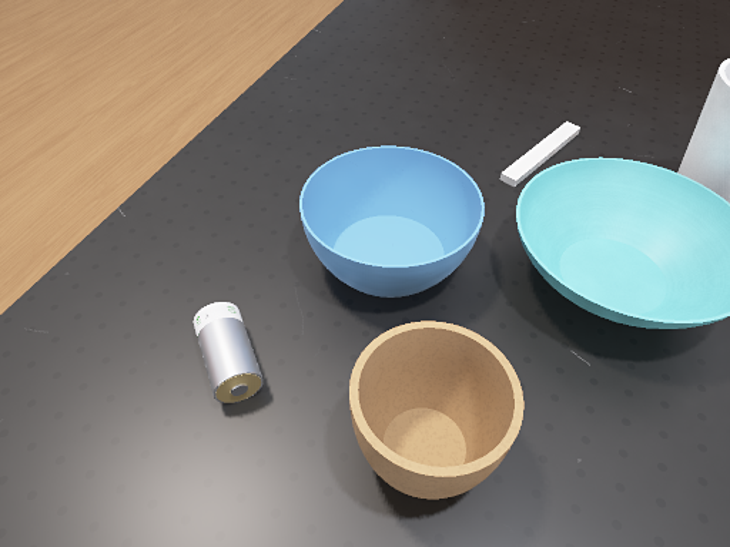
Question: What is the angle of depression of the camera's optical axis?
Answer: 48°

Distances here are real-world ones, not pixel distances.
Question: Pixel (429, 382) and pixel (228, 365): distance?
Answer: 10.2 cm

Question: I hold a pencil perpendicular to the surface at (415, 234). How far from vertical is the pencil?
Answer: 0°

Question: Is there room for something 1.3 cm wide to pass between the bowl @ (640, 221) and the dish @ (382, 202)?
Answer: yep

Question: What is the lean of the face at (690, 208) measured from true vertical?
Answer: 35°

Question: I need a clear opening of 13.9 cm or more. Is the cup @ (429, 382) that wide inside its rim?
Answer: nope

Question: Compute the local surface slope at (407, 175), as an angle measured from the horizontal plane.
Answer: 73°

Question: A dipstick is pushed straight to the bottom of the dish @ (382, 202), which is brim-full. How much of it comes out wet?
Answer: 4.6 cm

